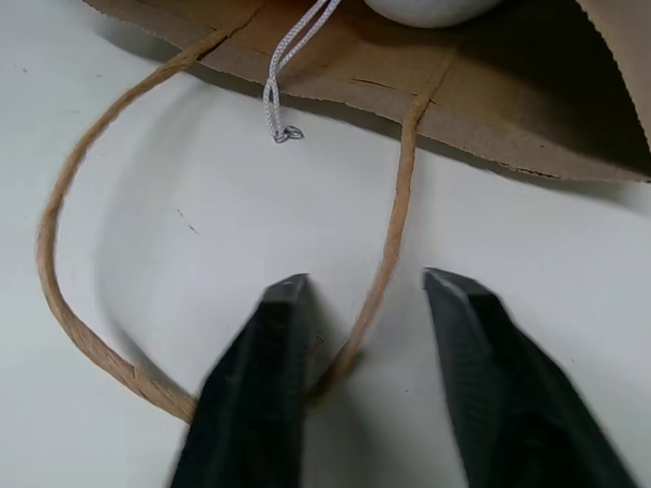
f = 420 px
- larger camera distance pixel (129, 268) or pixel (420, 406): pixel (129, 268)
- larger camera distance pixel (366, 395) or pixel (466, 212): pixel (466, 212)
- larger camera distance pixel (334, 163) or pixel (508, 342): pixel (334, 163)
